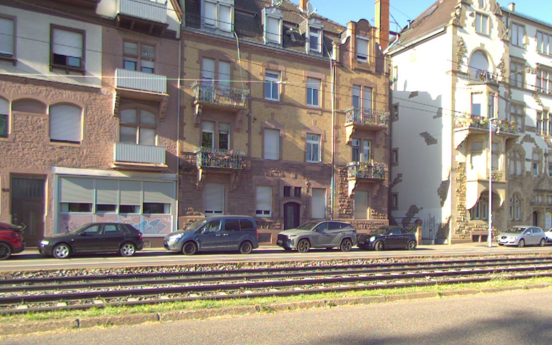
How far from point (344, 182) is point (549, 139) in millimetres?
23036

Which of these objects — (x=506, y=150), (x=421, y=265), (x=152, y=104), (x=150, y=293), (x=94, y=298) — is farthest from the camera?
(x=506, y=150)

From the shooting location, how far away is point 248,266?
14537mm

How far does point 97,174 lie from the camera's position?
2445cm

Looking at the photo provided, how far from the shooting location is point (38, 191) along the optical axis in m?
23.4

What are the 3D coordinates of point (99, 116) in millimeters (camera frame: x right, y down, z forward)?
(-8870, -2655, 24801)

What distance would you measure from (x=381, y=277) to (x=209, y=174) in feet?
53.2

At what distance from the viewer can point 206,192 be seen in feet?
89.4

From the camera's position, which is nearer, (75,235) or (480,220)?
(75,235)

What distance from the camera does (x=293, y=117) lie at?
3001cm

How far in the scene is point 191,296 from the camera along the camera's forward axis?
871cm

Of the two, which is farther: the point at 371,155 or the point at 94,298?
the point at 371,155

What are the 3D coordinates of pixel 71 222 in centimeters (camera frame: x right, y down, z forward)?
(-1008, 242, 2382)

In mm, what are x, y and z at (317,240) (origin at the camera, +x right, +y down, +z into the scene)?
(2209, 3436, 24663)

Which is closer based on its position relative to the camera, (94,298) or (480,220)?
(94,298)

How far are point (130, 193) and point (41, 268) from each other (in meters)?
12.5

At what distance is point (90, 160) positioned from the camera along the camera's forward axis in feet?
80.3

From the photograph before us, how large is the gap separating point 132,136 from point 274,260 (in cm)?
1315

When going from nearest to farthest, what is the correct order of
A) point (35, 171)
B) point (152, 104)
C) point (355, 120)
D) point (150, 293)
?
point (150, 293), point (35, 171), point (152, 104), point (355, 120)

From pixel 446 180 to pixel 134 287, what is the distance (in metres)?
30.2

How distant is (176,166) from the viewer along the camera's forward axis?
2628 cm

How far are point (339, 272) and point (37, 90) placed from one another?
58.0 feet

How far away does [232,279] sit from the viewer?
11.8m
